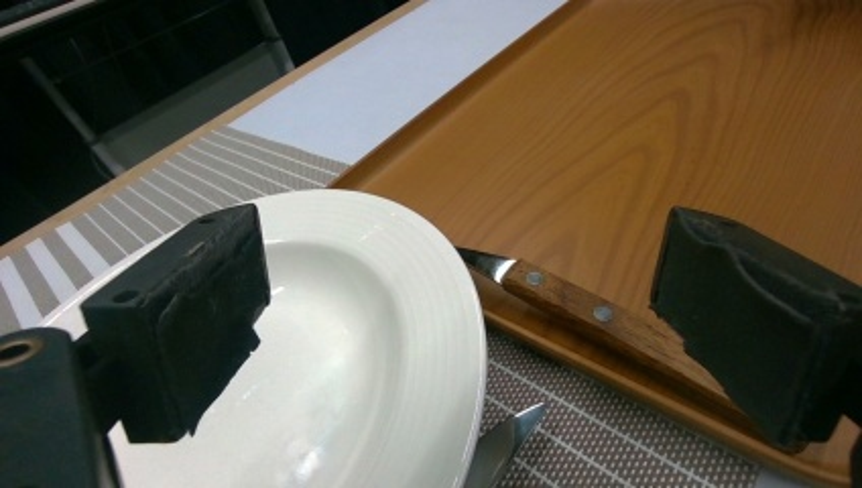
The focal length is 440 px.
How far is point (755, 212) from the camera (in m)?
0.183
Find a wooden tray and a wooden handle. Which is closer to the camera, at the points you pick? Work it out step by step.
Wooden tray: pixel (659, 104), depth ≈ 25.8 cm
Wooden handle: pixel (651, 344), depth ≈ 14.0 cm
Depths: 14.0 < 25.8
Closer: wooden handle
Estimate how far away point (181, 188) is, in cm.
35.1
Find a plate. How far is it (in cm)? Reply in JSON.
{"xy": [346, 409], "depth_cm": 16.3}
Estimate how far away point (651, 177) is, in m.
0.214
